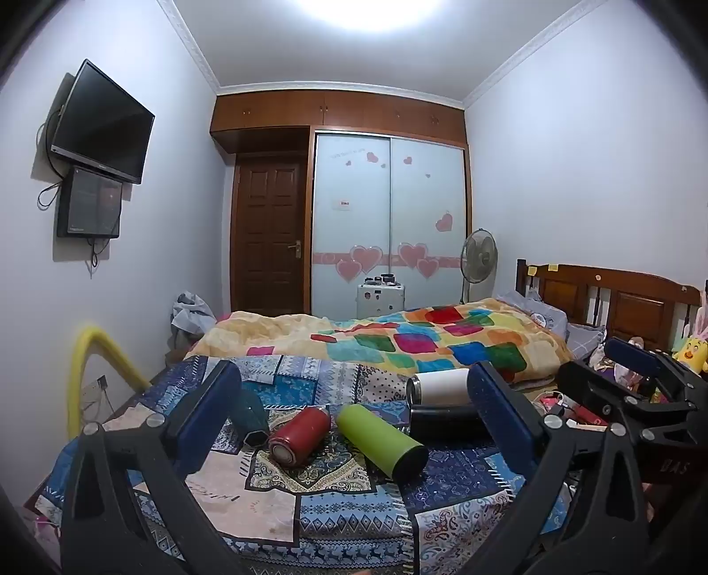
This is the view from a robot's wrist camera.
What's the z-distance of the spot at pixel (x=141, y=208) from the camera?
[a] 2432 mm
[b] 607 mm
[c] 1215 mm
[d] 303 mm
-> [c] 1215 mm
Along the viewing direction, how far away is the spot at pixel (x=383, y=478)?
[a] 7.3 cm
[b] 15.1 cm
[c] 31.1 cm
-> [c] 31.1 cm
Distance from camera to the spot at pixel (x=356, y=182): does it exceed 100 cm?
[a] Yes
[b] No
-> [a] Yes
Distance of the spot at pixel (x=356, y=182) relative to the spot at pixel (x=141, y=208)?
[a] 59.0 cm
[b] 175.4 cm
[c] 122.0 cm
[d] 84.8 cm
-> [b] 175.4 cm
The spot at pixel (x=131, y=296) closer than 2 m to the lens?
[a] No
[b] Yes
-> [b] Yes
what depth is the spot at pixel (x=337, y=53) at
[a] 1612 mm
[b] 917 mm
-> [a] 1612 mm
